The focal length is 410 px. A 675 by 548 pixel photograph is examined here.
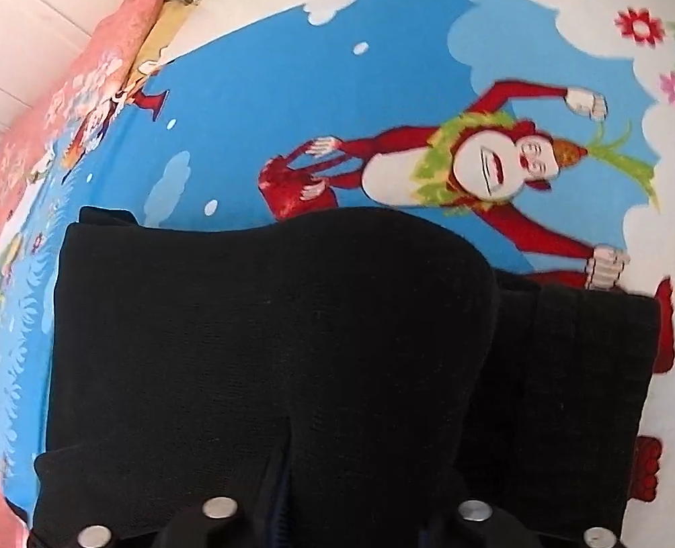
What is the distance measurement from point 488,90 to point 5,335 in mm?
675

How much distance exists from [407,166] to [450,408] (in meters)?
0.149

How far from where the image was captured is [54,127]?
0.707 metres

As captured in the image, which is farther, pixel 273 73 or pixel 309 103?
pixel 273 73

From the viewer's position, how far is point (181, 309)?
0.180 m

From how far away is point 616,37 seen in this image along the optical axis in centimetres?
17.9

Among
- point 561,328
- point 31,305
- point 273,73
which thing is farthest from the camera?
point 31,305

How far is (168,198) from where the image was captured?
316 mm

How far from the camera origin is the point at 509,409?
11.6 centimetres

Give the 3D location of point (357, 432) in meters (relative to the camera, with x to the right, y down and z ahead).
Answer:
(0.005, 0.038, 0.094)

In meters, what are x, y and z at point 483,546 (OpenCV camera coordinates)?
(0.027, 0.050, 0.061)

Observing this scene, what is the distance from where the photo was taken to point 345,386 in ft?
0.322

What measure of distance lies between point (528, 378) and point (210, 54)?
17.01 inches

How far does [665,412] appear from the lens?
4.61 inches

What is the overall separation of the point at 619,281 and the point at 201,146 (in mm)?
306

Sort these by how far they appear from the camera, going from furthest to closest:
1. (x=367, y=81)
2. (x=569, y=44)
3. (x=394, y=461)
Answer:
(x=367, y=81)
(x=569, y=44)
(x=394, y=461)

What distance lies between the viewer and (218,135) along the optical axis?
1.023 ft

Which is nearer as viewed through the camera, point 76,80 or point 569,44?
point 569,44

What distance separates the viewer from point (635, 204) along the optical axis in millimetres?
150

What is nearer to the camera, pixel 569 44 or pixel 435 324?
pixel 435 324

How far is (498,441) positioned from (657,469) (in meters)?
0.076

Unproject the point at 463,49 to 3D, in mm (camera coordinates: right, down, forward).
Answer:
(77, -145, 226)

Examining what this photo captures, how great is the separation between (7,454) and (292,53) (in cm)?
57.1
